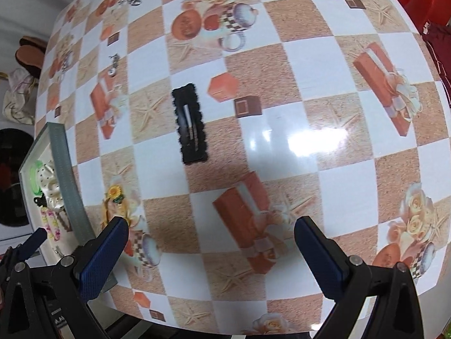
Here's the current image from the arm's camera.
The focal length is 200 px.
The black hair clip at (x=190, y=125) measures 2.8 cm across.
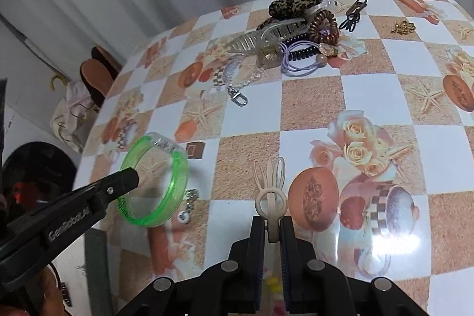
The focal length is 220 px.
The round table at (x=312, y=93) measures 6.3 cm across.
